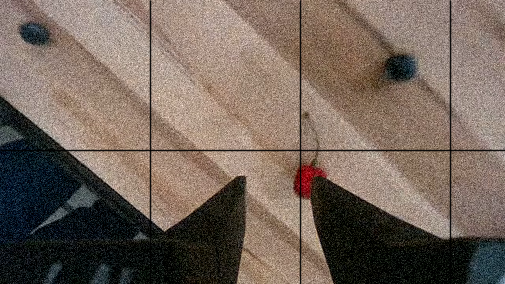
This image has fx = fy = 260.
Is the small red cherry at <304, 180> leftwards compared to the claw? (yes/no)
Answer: No
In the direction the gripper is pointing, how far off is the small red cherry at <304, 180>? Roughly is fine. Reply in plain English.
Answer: Roughly 0.05 m.
